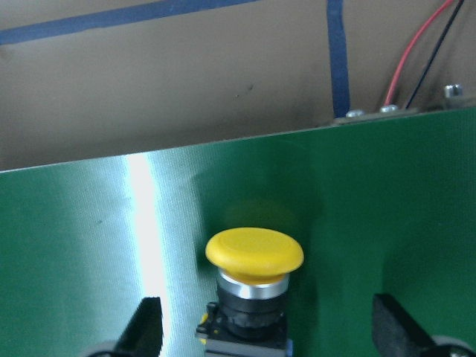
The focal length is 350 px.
> vertical distance from gripper axis to the yellow button (gripper frame) in millimetres? Reply in plain English.
A correction of 28 millimetres up.
> The yellow button, left or right of the fingertips, and how much in millimetres? Reply in plain English.
5 millimetres left or so.
